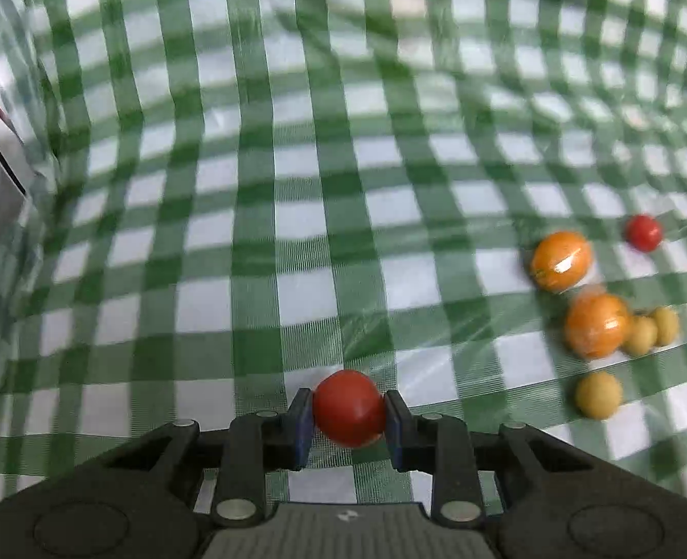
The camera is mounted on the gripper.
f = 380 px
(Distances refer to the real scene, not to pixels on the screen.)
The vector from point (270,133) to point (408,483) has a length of 0.26 meters.
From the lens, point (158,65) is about 0.27 meters away.
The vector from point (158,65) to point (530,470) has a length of 0.37 meters.
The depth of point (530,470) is 0.07 meters.
